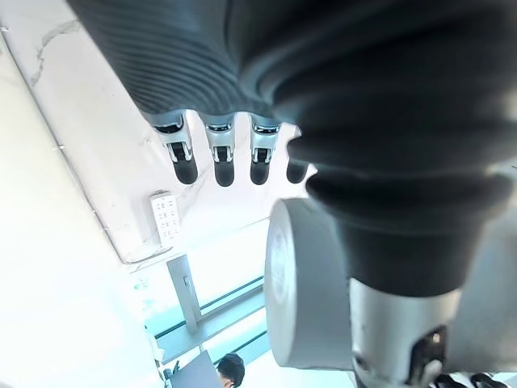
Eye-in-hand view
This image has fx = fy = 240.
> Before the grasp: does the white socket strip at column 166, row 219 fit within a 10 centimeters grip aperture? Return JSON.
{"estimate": true}
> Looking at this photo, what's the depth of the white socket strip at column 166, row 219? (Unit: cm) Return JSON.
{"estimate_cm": 79}
